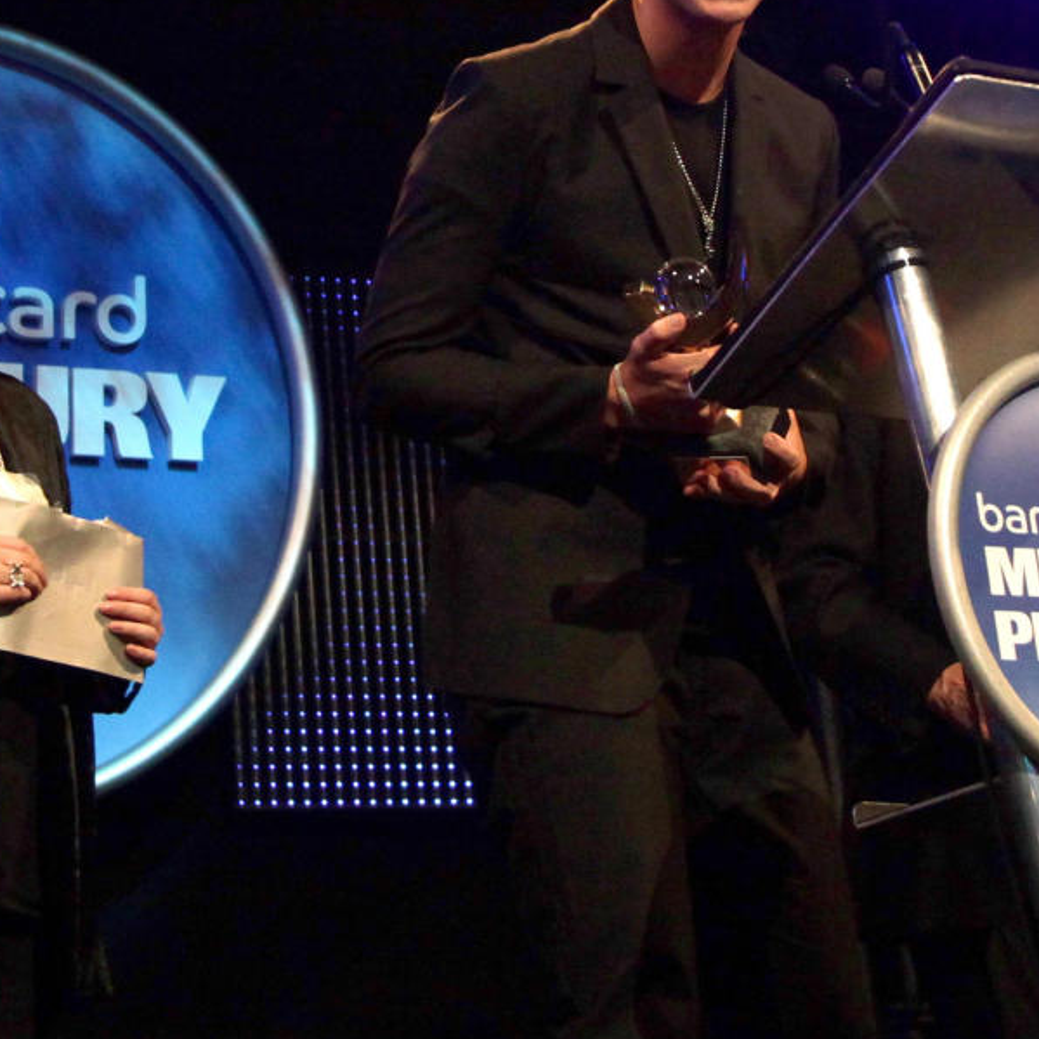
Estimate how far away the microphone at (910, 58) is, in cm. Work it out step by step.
Edges: (888, 21), (922, 97)
True size parallel to the image plane ≈ 9.0 cm
Size in pixels = √((922 - 888)² + (97 - 21)²) = 83 px
Focal length ≈ 1990 px
Distance = focal length · true size / size in pixels = 1990 · 9.0 / 83 = 215.8 cm
